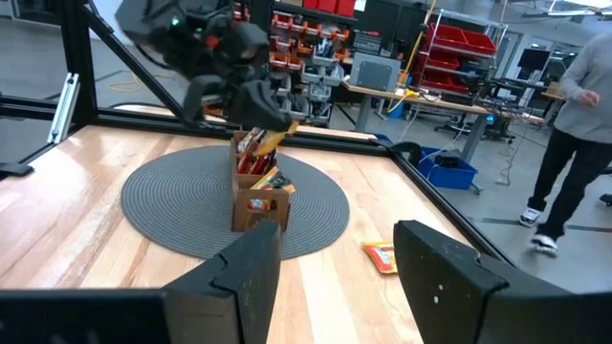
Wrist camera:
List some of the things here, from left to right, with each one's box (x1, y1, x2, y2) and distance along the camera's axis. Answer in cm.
1. wooden workbench: [0, 126, 466, 344]; 37.8 cm
2. round gray mat: [121, 146, 349, 259]; 46.8 cm
3. cardboard box: [230, 131, 291, 232]; 43.9 cm
4. orange snack packet: [362, 242, 398, 274]; 43.9 cm
5. blue plastic bin: [418, 147, 478, 190]; 252.1 cm
6. red plastic bin: [422, 51, 460, 70]; 346.8 cm
7. red plastic bin: [426, 24, 468, 49]; 340.7 cm
8. red plastic bin: [463, 31, 496, 55]; 343.9 cm
9. black monitor: [518, 49, 550, 71]; 405.1 cm

